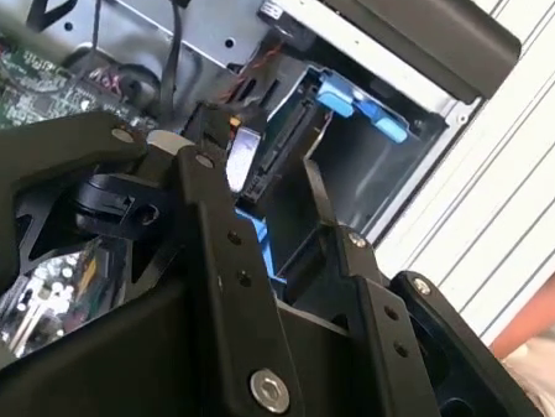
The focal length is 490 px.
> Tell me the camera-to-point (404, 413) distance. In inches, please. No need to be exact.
around 3 in
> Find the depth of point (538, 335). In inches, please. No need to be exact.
around 29 in
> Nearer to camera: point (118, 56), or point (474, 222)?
point (118, 56)
